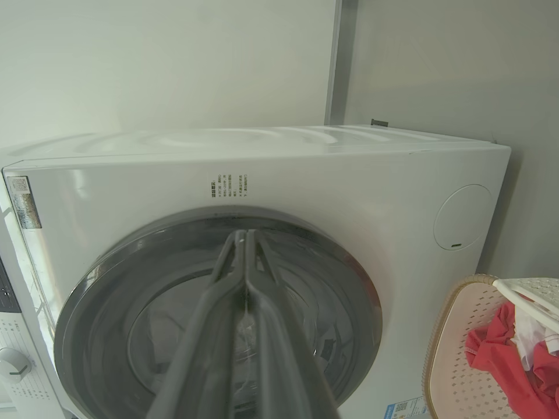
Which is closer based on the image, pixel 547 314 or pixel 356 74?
pixel 547 314

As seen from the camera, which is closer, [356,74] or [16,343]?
[16,343]

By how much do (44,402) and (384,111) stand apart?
997 mm

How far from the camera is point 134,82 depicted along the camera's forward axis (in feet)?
2.62

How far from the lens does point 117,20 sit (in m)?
0.75

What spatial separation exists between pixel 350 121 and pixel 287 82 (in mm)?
246

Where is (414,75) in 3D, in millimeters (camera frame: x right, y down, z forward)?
(300, -299, 682)

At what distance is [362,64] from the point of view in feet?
2.97

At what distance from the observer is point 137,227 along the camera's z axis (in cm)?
35.0

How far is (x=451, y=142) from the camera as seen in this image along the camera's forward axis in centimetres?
47.3

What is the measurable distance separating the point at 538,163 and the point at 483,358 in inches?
11.28

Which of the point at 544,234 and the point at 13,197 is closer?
the point at 13,197

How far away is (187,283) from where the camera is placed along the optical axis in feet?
1.27

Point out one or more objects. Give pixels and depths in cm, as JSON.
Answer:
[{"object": "laundry basket", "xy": [453, 348], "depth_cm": 43.5}]

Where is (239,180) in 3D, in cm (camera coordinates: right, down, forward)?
(-5.0, -3.7, 36.3)

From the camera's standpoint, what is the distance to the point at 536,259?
0.43 m

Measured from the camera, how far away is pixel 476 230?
46.4 centimetres

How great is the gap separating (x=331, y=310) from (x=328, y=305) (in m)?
0.01
